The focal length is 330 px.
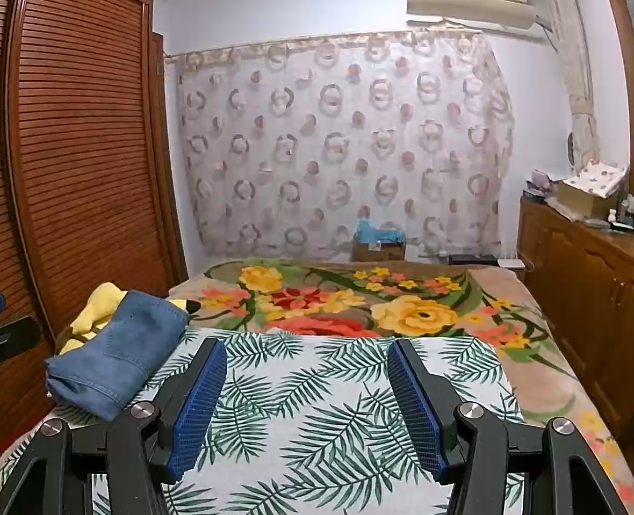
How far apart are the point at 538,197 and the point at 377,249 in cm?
105.6

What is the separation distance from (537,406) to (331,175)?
173.8cm

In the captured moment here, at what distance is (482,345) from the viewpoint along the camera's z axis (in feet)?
1.586

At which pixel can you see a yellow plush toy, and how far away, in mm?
(98, 309), 688 mm

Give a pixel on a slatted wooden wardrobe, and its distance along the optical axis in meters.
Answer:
(41,164), 0.666 meters

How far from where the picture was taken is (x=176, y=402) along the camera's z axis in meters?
0.083

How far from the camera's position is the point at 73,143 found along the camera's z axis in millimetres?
779

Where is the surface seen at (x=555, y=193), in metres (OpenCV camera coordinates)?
(1.346, -0.364, 1.509)

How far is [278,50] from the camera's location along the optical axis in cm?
178.5

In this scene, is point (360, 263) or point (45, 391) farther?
point (360, 263)

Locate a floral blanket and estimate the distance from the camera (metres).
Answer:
(364, 298), 1.219 metres

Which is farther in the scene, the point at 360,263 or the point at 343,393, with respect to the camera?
the point at 360,263

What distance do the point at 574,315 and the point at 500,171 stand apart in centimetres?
99.4

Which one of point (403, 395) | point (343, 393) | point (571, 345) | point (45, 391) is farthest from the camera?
point (571, 345)

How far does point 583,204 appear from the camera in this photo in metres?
1.233

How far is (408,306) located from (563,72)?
196.6 centimetres

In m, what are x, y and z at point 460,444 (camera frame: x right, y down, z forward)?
(0.037, 0.048, 0.071)

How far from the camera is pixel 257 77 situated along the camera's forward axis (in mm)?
1858

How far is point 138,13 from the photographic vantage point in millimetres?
928

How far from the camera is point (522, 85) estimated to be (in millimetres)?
1612
